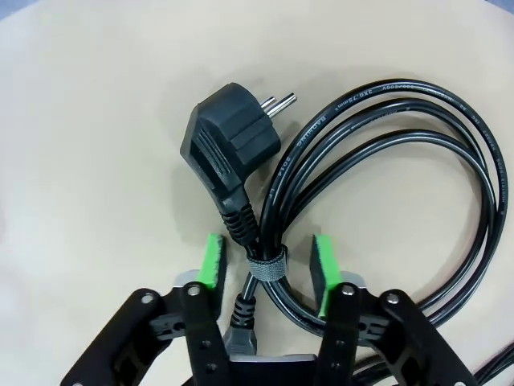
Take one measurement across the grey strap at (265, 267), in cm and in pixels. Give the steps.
True size ≈ 1.8 cm
Endpoints: (250, 271), (286, 263)
Size in pixels = √((286 − 250)² + (271 − 263)²) = 37 px
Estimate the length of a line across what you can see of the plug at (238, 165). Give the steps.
True size ≈ 3.5 cm
Endpoints: (204, 187), (279, 140)
Size in pixels = √((279 − 204)² + (187 − 140)²) = 89 px
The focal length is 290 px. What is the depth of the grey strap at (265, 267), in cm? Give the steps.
Depth = focal length × true size ÷ size in pixels = 290 × 1.8 ÷ 37 = 14.1 cm
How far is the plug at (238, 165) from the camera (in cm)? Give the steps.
Depth = focal length × true size ÷ size in pixels = 290 × 3.5 ÷ 89 = 11.4 cm
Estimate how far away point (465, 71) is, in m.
0.12
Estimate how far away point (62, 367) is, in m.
0.20
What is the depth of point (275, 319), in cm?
16.8
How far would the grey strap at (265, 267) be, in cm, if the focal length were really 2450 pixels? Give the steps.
Depth = focal length × true size ÷ size in pixels = 2450 × 1.8 ÷ 37 = 119.2 cm
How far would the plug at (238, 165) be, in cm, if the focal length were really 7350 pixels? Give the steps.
Depth = focal length × true size ÷ size in pixels = 7350 × 3.5 ÷ 89 = 289.0 cm
